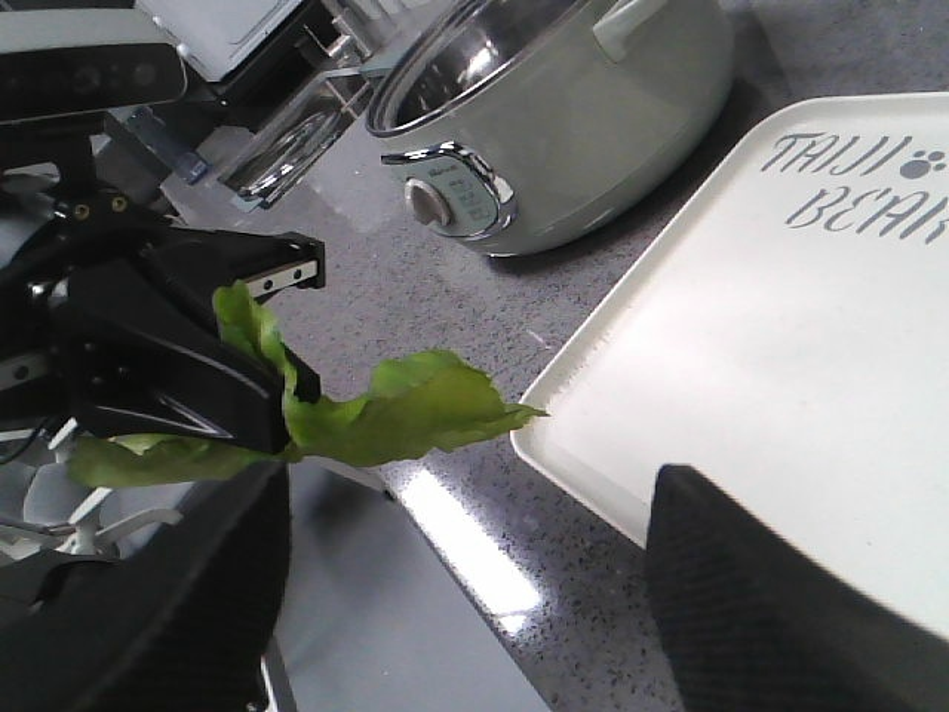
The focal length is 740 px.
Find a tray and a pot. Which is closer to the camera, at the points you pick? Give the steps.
Tray: pixel (765, 352), depth: about 33.9 cm
Pot: pixel (528, 117), depth: about 42.2 cm
Depths: 33.9 < 42.2
Answer: tray
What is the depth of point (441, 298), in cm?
58.4
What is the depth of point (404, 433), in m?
0.208
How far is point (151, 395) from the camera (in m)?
0.222
